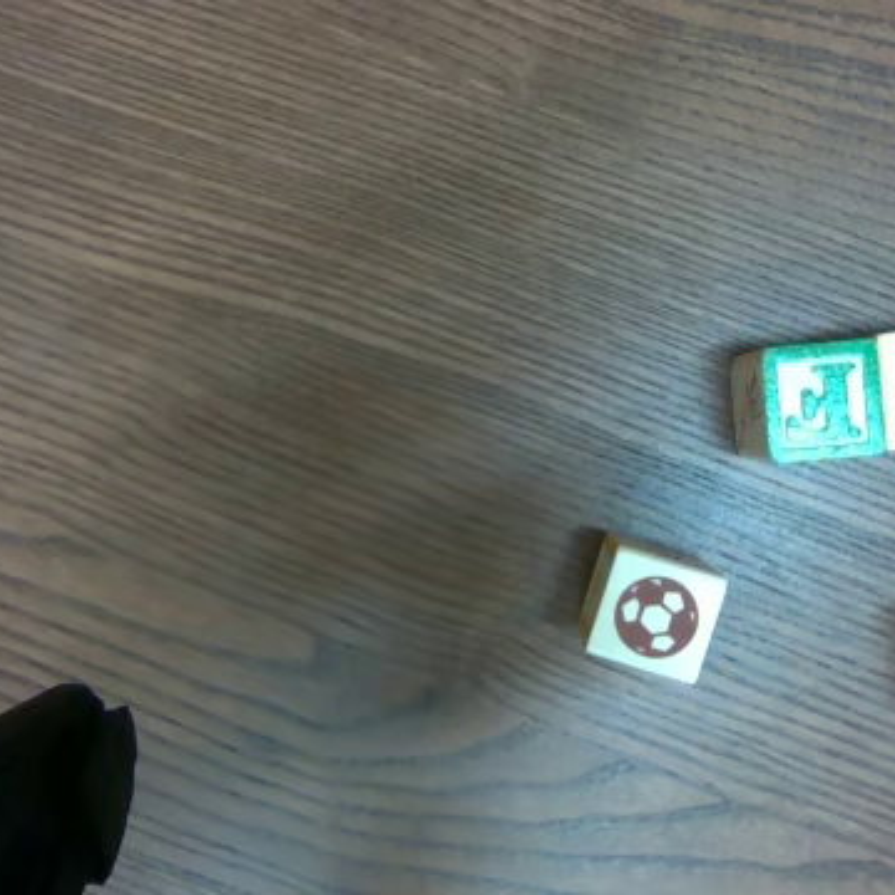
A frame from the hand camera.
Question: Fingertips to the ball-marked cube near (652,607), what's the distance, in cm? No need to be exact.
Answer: 12 cm

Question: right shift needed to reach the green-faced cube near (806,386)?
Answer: yes

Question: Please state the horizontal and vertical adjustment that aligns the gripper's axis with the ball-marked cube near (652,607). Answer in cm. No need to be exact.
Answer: right by 4 cm and down by 6 cm

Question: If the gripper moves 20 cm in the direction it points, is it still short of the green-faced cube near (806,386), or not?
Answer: no

